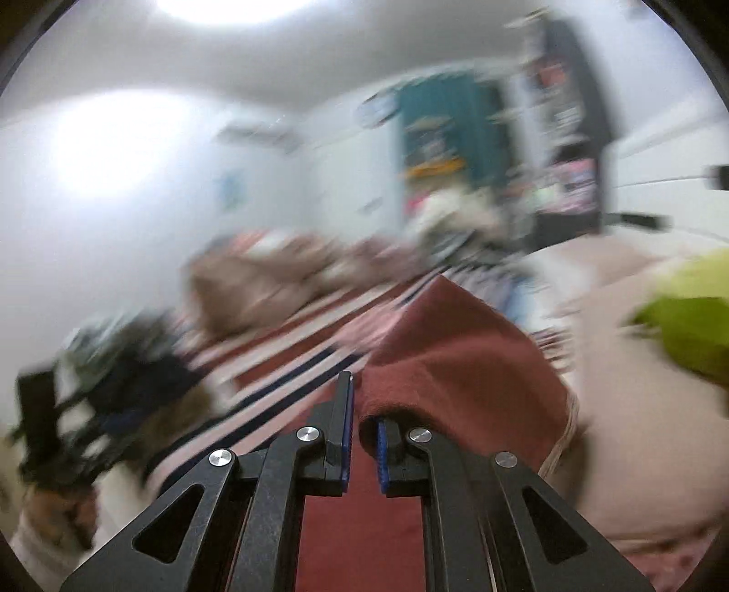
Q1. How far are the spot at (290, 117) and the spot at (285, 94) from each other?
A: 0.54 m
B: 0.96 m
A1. A: 0.54 m

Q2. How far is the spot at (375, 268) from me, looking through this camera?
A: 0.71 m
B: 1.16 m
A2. B: 1.16 m

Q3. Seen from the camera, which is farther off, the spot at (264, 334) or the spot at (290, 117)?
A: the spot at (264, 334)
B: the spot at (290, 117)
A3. B: the spot at (290, 117)

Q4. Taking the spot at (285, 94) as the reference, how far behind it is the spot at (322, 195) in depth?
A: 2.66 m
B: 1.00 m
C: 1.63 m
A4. B: 1.00 m

